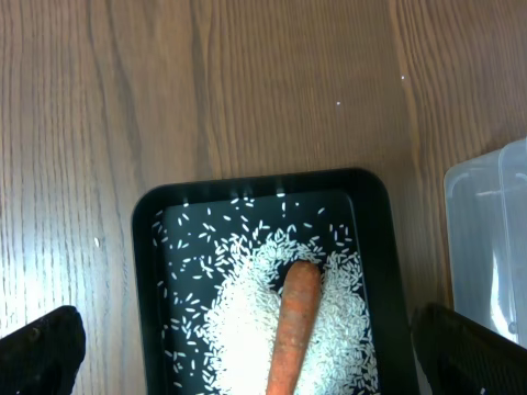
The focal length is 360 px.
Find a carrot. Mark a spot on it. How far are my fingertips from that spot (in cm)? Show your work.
Where the fingertips would meet: pixel (242, 324), depth ≈ 9.5 cm
Carrot: pixel (303, 279), depth ≈ 26.1 cm
Forward = object depth − fingertip depth = 26.1 − 9.5 = 16.6 cm
Right of the fingertips ≈ 4.3 cm
Down from the fingertips ≈ 2.5 cm
Distance = √(forward² + right² + down²) = √(16.6² + 4.3² + 2.5²) = 17.3 cm
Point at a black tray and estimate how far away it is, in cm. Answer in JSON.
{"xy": [347, 191], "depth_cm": 30.0}
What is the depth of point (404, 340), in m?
0.262
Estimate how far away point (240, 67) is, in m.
0.305
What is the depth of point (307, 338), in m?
0.261
